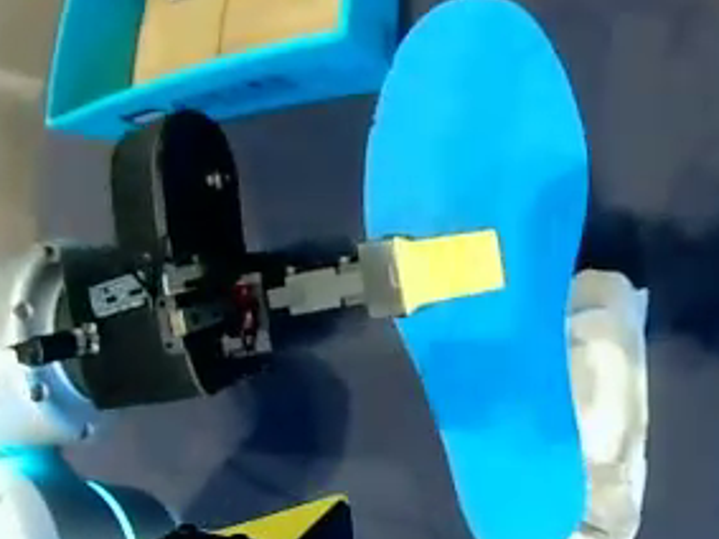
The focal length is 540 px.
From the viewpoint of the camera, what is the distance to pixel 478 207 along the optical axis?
0.197 metres

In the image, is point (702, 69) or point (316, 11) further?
point (316, 11)

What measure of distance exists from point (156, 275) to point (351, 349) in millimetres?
364

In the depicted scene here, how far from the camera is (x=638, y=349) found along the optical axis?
36.1cm

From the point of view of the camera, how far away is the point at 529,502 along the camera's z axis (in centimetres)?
20.9

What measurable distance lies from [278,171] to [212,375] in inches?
15.33

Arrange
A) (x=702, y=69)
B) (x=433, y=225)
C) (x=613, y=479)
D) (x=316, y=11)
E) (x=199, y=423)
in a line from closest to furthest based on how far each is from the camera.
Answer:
(x=433, y=225) → (x=613, y=479) → (x=702, y=69) → (x=316, y=11) → (x=199, y=423)

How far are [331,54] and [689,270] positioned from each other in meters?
0.370

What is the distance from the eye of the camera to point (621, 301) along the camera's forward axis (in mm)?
339

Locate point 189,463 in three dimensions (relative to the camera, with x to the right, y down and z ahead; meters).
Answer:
(-0.231, 0.232, 0.629)

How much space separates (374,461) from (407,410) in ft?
0.230

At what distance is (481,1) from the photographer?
205 millimetres

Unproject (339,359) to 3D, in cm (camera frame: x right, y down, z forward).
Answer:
(-2.2, 9.0, 54.3)

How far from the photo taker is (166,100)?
0.490m

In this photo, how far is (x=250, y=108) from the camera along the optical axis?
54.6cm

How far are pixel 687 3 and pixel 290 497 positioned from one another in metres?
0.675

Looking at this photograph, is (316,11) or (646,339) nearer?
(646,339)

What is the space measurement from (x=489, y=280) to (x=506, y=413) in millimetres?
55

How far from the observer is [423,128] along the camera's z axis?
7.99 inches

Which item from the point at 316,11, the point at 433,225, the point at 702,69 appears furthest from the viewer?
the point at 316,11

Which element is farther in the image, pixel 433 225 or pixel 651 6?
pixel 651 6

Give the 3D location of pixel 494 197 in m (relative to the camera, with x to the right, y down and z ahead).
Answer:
(0.050, -0.028, 0.196)

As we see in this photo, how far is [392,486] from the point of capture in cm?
53.1
